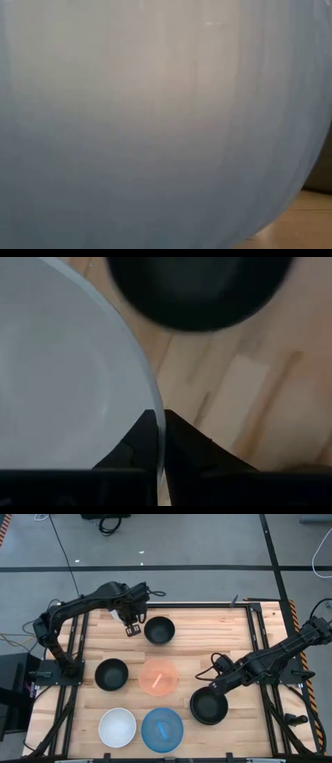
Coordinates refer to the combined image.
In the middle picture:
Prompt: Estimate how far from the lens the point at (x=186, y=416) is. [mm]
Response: 298 mm

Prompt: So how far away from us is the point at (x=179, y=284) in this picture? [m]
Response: 0.256 m

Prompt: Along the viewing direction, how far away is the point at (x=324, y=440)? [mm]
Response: 301 mm

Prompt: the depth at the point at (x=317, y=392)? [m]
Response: 0.290 m

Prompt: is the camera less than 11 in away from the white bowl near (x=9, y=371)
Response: yes

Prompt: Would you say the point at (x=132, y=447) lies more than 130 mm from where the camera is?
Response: no

